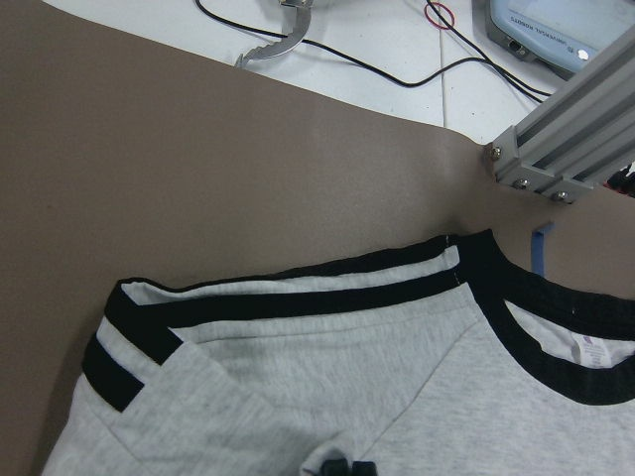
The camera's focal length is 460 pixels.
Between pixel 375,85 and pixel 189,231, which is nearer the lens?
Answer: pixel 189,231
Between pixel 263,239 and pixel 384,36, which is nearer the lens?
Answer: pixel 263,239
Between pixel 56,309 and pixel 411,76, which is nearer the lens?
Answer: pixel 56,309
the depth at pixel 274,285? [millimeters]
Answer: 227 millimeters
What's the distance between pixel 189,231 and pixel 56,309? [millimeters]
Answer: 67 millimeters
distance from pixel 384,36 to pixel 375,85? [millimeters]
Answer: 77 millimeters
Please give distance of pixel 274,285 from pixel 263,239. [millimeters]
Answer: 27 millimeters
